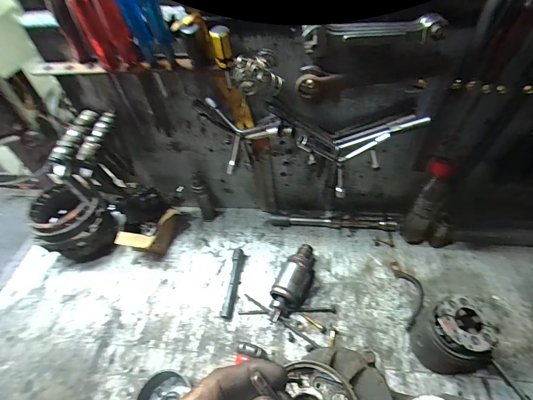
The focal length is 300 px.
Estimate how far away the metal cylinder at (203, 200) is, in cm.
61.6
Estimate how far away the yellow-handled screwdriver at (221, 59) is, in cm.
37.5
